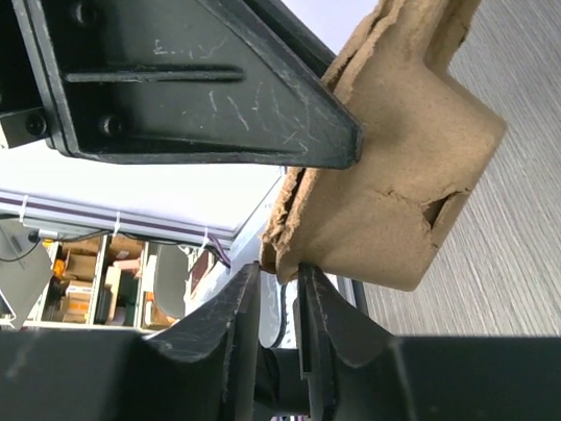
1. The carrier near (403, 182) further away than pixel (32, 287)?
No
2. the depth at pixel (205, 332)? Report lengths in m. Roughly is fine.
0.08 meters
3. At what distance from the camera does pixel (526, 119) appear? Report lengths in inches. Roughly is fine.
10 inches
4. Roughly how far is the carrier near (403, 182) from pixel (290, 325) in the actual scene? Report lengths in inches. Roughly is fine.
16 inches
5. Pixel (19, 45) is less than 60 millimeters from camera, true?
No
